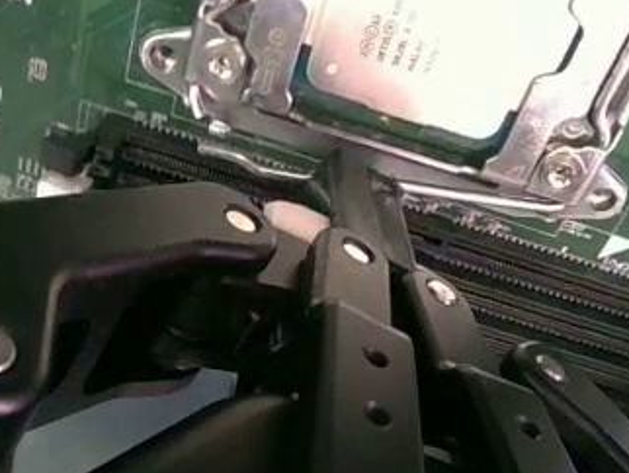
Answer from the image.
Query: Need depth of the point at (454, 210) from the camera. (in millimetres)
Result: I'd say 170mm.
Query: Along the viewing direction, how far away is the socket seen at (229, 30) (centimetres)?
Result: Estimated at 14.7cm.
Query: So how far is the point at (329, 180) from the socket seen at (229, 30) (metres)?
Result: It comes to 0.035m.
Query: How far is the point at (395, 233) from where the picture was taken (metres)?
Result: It's 0.136m away.
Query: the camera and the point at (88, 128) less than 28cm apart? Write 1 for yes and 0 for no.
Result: 1
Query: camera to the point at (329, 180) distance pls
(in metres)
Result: 0.146m from the camera.
